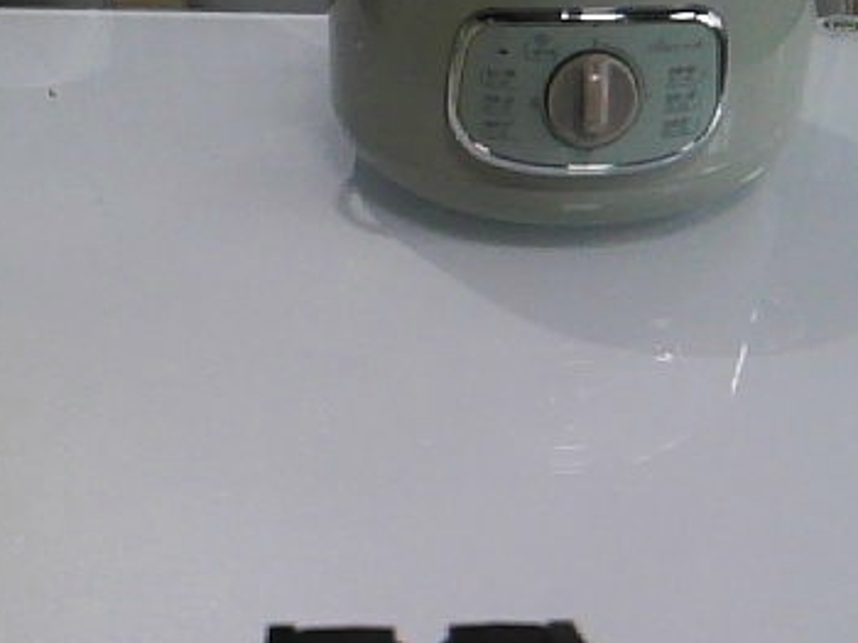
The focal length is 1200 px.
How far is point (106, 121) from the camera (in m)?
0.714
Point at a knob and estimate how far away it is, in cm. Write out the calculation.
Location: (594, 92)
Endpoints: (592, 52), (592, 146)
Size in the image = 146 − 52 = 94 px
Real size ≈ 3.9 cm
Distance = focal length × real size / size in the image = 1200 × 3.9 / 94 = 49.8 cm
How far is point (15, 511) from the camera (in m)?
0.453
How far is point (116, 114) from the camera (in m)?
0.720
